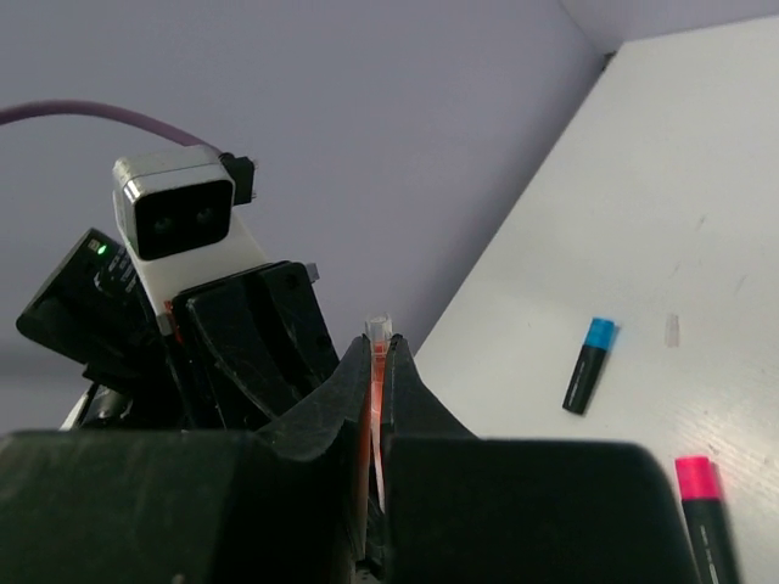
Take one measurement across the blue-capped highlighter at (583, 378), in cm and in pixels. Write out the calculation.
Real span: about 10.4 cm
Edge pixels: (571, 412), (606, 320)
Span in pixels = sqrt((606 - 571)^2 + (412 - 320)^2) = 98 px
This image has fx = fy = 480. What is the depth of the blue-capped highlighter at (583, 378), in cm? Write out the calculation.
Depth = focal length * real span / span in pixels = 480 * 10.4 / 98 = 50.9 cm
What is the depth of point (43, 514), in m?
0.031
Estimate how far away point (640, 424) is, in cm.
44.3
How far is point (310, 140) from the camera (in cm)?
66.2
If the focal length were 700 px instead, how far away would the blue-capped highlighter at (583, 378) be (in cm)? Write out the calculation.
Depth = focal length * real span / span in pixels = 700 * 10.4 / 98 = 74.3 cm
